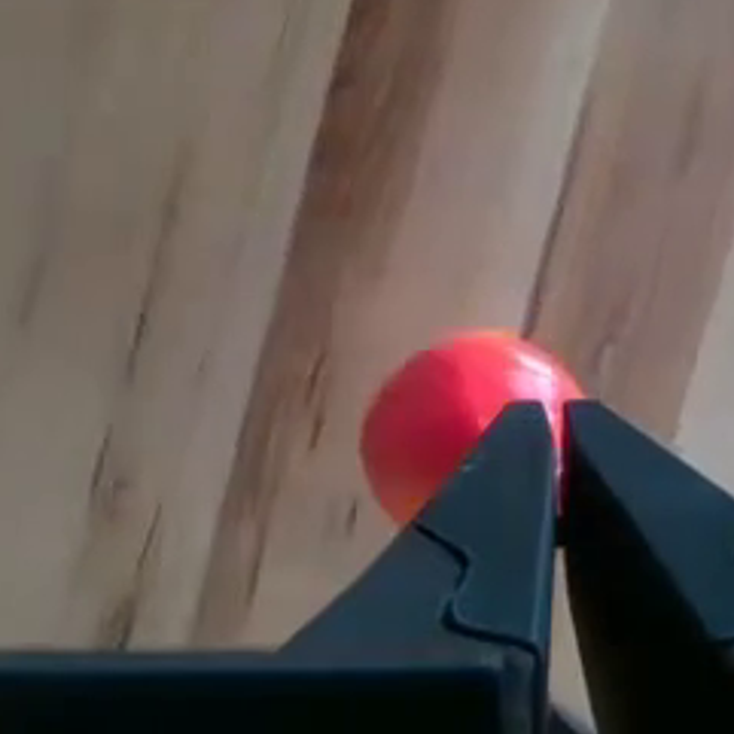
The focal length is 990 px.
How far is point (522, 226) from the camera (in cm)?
15.7
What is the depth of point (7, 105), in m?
0.111
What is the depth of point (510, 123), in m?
0.152
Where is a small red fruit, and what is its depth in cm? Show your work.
Position in the image: (476, 373)
Edge pixels: (359, 448), (579, 388)
Apparent size = sqrt((579 - 359)**2 + (448 - 388)**2) = 228 px
Actual size ~ 3.0 cm
Distance = focal length * actual size / apparent size = 990 * 3.0 / 228 = 13.0 cm
